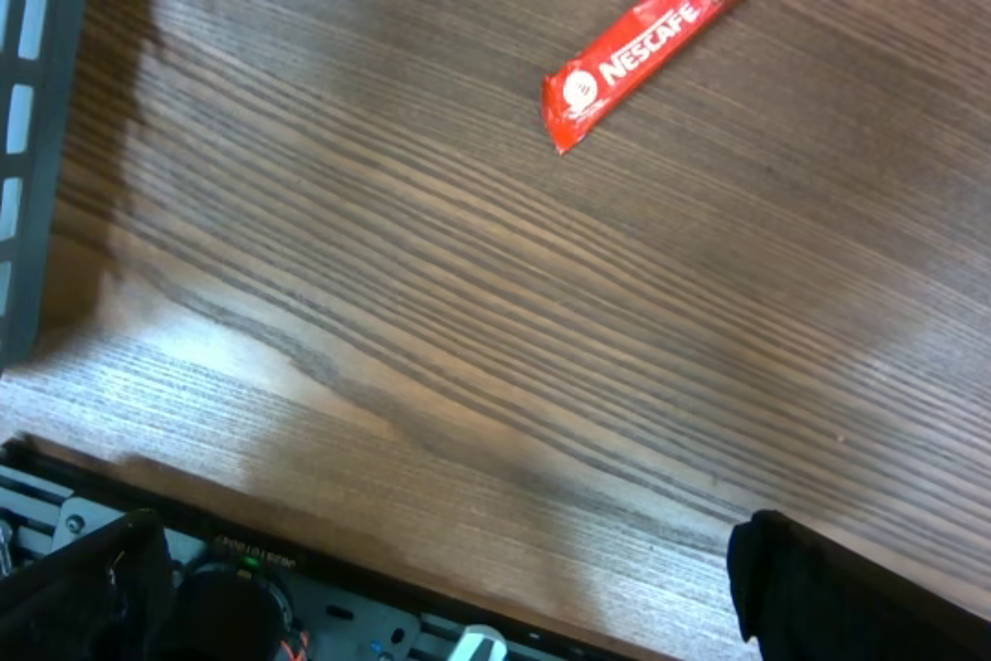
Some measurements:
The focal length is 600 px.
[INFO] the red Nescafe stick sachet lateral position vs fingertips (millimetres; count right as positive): +79
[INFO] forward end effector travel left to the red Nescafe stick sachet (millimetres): 221
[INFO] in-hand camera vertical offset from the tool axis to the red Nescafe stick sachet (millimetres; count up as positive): +70
